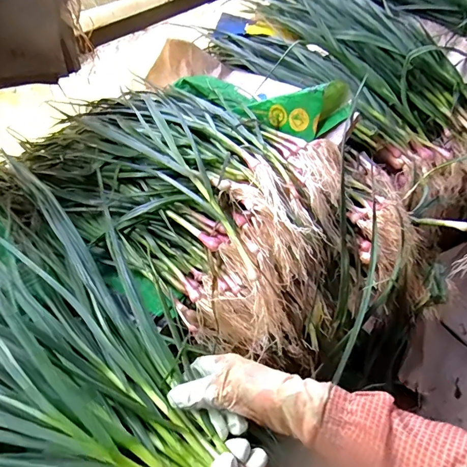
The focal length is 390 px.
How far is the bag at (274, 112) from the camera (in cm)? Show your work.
Endpoints: (176, 87), (349, 95)
True size ≈ 29.6 cm
Size in pixels = √((349 − 176)² + (95 − 87)²) = 173 px
Depth = focal length × true size / size in pixels = 390 × 29.6 / 173 = 66.7 cm
